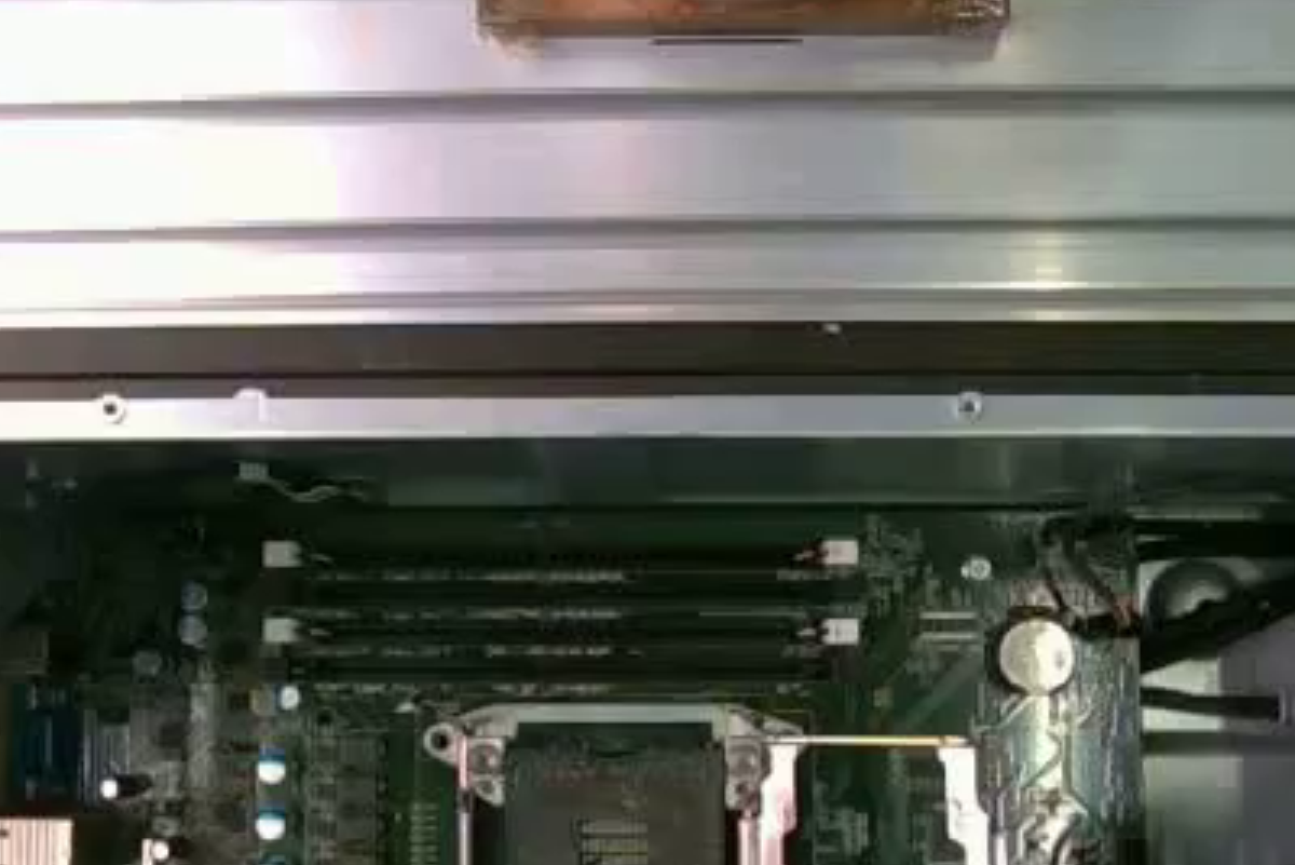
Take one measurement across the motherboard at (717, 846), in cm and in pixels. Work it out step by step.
Real span ≈ 27.7 cm
Edges: (113, 857), (1139, 839)
Apparent span = √((1139 − 113)² + (857 − 839)²) = 1026 px
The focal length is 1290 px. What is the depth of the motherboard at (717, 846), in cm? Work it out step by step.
Distance from the camera = focal length × real span ÷ apparent span = 1290 × 27.7 ÷ 1026 = 34.8 cm
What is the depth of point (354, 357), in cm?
20.5
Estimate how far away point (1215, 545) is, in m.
0.365
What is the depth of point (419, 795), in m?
0.349
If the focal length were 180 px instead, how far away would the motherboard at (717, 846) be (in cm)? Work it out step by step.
Distance from the camera = focal length × real span ÷ apparent span = 180 × 27.7 ÷ 1026 = 4.9 cm
